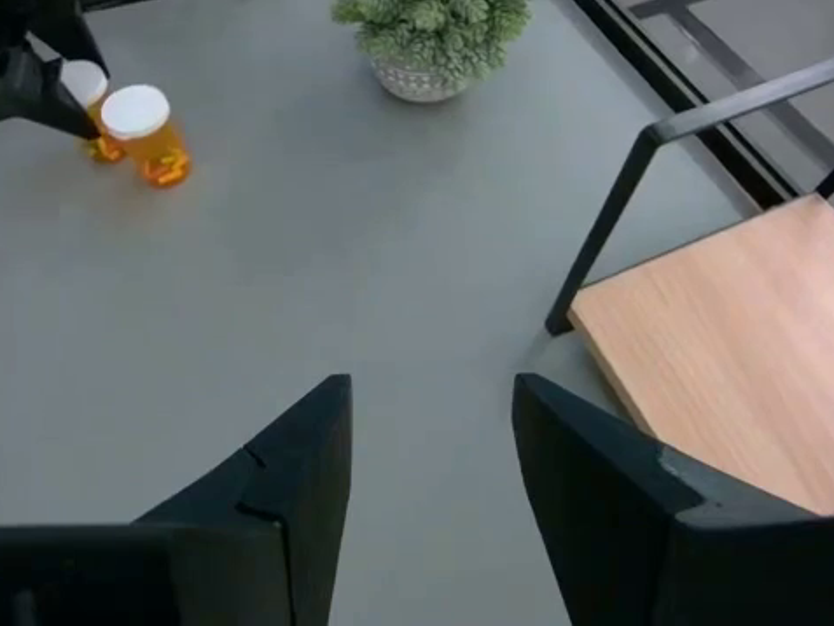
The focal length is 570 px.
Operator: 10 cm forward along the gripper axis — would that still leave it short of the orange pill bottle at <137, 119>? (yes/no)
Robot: Yes
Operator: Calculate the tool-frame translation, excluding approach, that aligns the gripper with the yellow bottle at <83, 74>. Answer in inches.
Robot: 9.3 in left; 2.8 in up
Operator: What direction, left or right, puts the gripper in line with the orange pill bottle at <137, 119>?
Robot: Left
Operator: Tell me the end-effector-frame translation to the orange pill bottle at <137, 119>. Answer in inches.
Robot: 7.4 in left; 1.6 in up; 12.5 in forward
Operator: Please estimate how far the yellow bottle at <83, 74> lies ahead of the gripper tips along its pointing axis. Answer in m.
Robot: Approx. 0.348 m
